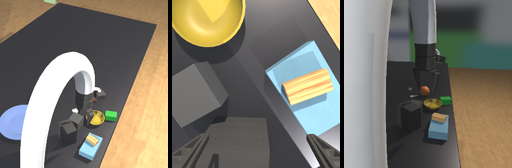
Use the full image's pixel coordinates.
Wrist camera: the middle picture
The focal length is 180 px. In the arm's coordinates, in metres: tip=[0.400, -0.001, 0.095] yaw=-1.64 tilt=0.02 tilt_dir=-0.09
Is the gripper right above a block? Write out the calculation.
Block: pixel (234, 156)
Spot straight below the gripper: (257, 93)
Gap right in the picture ~ -0.022 m
Gap up in the picture ~ -0.042 m
Picture right, in the arm's axes = (cos(yaw), sin(yaw)) = (cos(-1.64), sin(-1.64)) = (-0.069, -0.998)
Picture up, in the arm's axes = (-sin(yaw), cos(yaw)) = (0.998, -0.069)
Move = gap right * picture right + gap up * picture up = -0.022 * (-0.069, -0.998) + (-0.042) * (0.998, -0.069) = (-0.040, 0.025) m
Goal = tip + move = (0.400, -0.001) + (-0.040, 0.025) = (0.360, 0.024) m
Length of the move = sqrt((-0.040)**2 + 0.025**2) = 0.047 m
Lined up (within 0.02 m)? 0.047 >= 0.02, so no
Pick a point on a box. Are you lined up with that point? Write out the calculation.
Box: pixel (318, 107)
Spot straight below the gripper: (257, 93)
Gap right in the picture ~ 0.074 m
Gap up in the picture ~ -0.010 m
Picture right, in the arm's axes = (cos(yaw), sin(yaw)) = (cos(-1.64), sin(-1.64)) = (-0.069, -0.998)
Picture up, in the arm's axes = (-sin(yaw), cos(yaw)) = (0.998, -0.069)
Move = gap right * picture right + gap up * picture up = 0.074 * (-0.069, -0.998) + (-0.010) * (0.998, -0.069) = (-0.015, -0.073) m
Goal = tip + move = (0.400, -0.001) + (-0.015, -0.073) = (0.385, -0.074) m
Length of the move = sqrt((-0.015)**2 + (-0.073)**2) = 0.075 m
Lined up (within 0.02 m)? 0.075 >= 0.02, so no
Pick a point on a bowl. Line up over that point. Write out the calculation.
Bowl: pixel (205, 20)
Spot straight below the gripper: (257, 93)
Gap right in the picture ~ -0.065 m
Gap up in the picture ~ 0.094 m
Picture right, in the arm's axes = (cos(yaw), sin(yaw)) = (cos(-1.64), sin(-1.64)) = (-0.069, -0.998)
Picture up, in the arm's axes = (-sin(yaw), cos(yaw)) = (0.998, -0.069)
Move = gap right * picture right + gap up * picture up = -0.065 * (-0.069, -0.998) + 0.094 * (0.998, -0.069) = (0.098, 0.058) m
Goal = tip + move = (0.400, -0.001) + (0.098, 0.058) = (0.498, 0.057) m
Length of the move = sqrt(0.098**2 + 0.058**2) = 0.114 m
Lined up already (within 0.02 m)? 0.114 >= 0.02, so no
